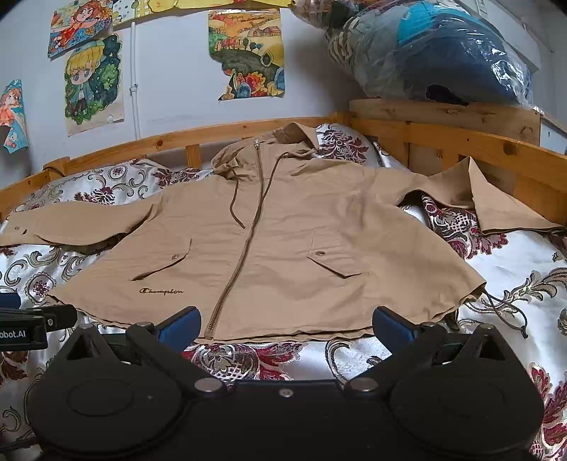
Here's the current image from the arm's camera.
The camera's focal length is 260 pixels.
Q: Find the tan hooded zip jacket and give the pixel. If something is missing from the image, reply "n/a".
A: 283,249
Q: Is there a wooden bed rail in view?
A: Yes.
